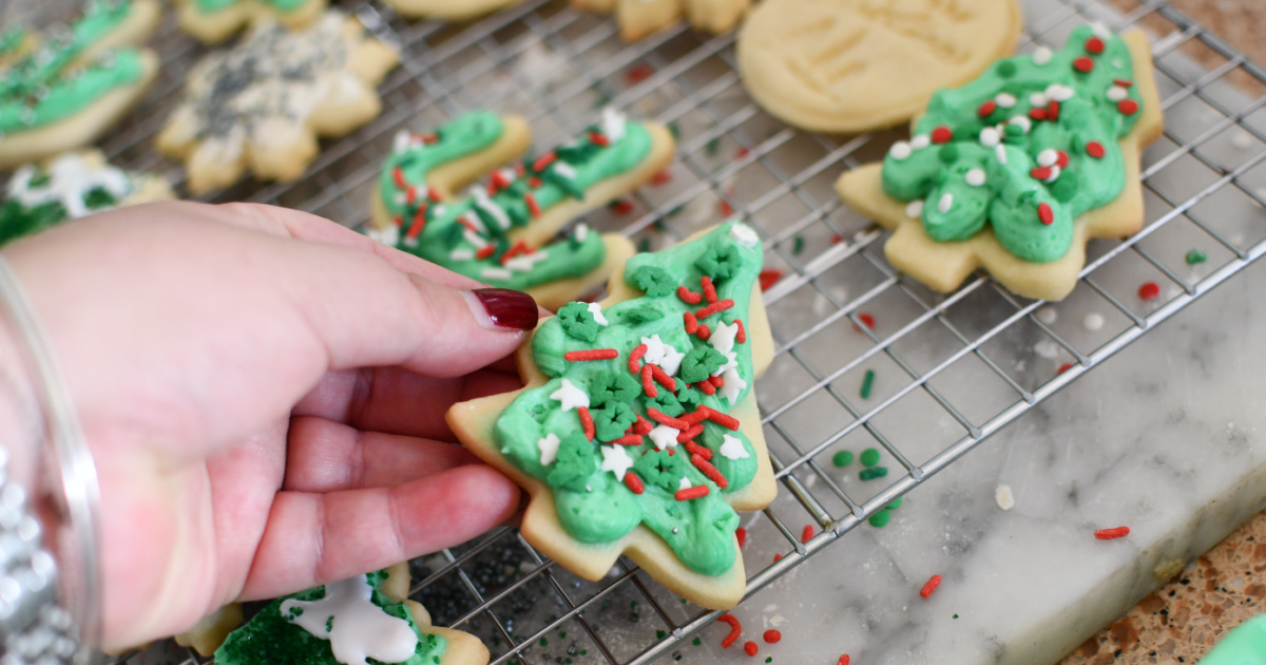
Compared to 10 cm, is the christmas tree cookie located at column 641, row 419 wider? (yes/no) No.
